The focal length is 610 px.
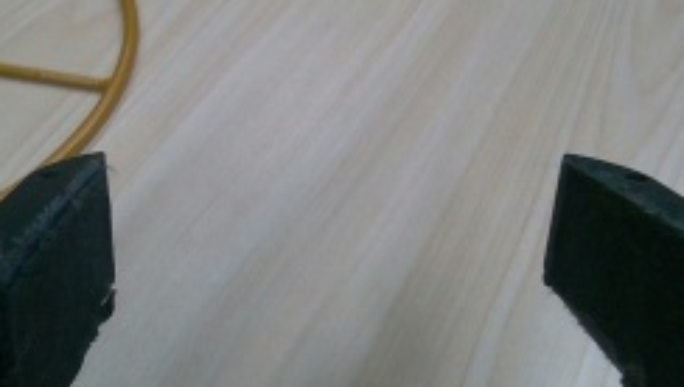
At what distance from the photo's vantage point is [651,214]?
8.2cm

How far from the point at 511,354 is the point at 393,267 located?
0.118 feet

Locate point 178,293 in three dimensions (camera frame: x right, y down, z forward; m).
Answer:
(-0.044, 0.027, 0.161)

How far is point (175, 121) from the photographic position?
190 mm

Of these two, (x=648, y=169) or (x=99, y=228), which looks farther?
(x=648, y=169)

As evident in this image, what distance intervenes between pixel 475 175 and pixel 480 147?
0.035 ft

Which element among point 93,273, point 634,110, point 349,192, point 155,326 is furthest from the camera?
point 634,110

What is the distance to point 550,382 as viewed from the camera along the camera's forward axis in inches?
6.20

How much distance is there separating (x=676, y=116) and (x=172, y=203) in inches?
6.33

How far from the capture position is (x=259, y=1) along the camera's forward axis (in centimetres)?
22.0

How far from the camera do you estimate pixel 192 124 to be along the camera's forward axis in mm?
189

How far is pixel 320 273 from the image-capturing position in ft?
0.549

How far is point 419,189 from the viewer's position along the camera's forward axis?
0.183 meters

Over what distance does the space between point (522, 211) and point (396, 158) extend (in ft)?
0.128

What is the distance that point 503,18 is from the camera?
22.3 centimetres

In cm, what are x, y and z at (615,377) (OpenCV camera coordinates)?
(6.6, 4.5, 15.9)

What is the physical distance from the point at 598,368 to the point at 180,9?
0.174 meters

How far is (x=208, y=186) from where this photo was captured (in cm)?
17.8

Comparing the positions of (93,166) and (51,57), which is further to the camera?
(51,57)

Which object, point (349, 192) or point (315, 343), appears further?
point (349, 192)

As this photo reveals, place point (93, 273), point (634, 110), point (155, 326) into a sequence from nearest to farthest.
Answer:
point (93, 273), point (155, 326), point (634, 110)

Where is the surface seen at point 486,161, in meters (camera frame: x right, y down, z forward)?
(0.043, -0.010, 0.190)

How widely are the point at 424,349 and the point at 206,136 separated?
0.295 feet
